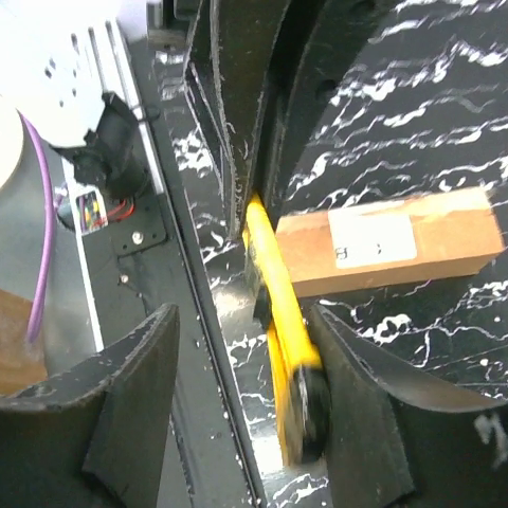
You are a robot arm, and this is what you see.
(1) Where the white label at [366, 240] currently is, that's where the box at [445, 235] should go; what's the move in the camera's left/right, up/down and forward/back directions? Measure in mm.
Solution: 74 millimetres left, 5 millimetres down, 10 millimetres forward.
(2) In terms of width, is the white label smaller than 40 millimetres? Answer yes or no.
Solution: No.
